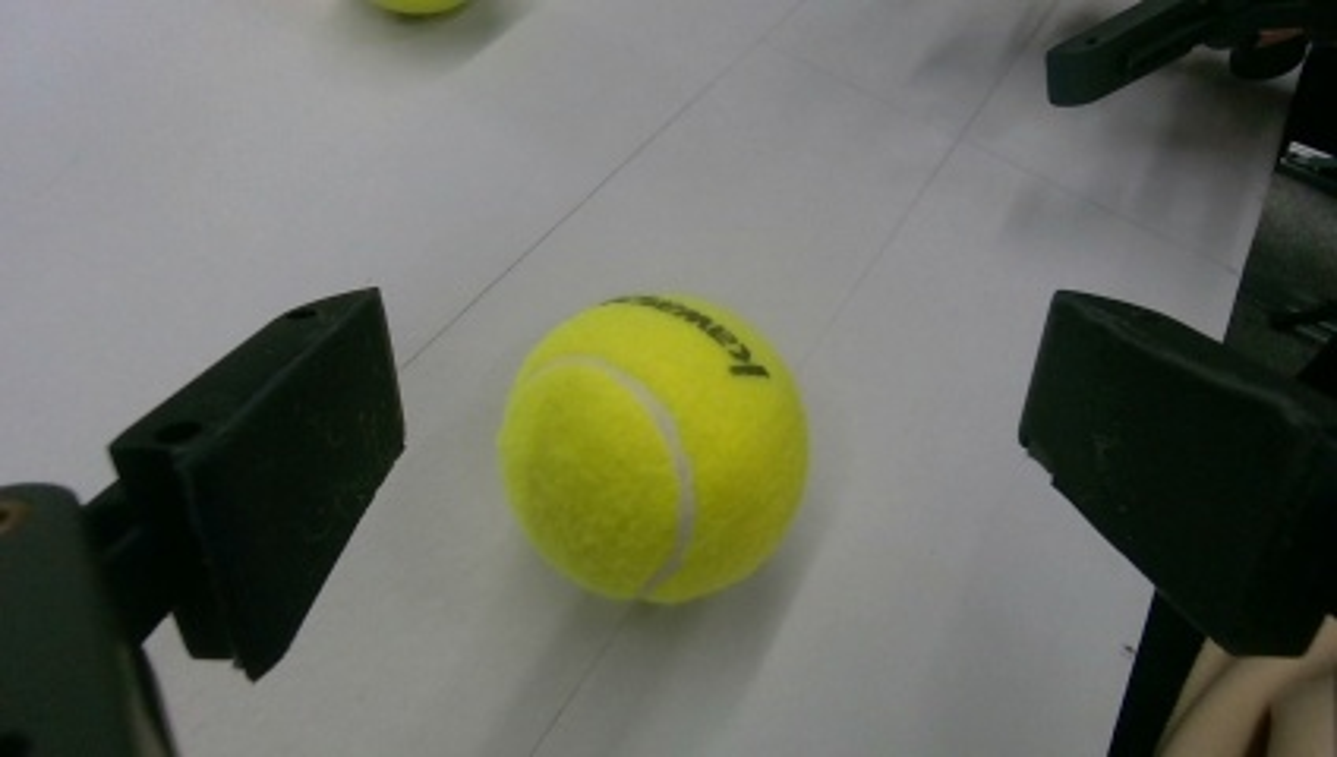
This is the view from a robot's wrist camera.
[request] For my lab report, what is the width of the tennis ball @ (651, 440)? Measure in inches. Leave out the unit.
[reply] 2.4
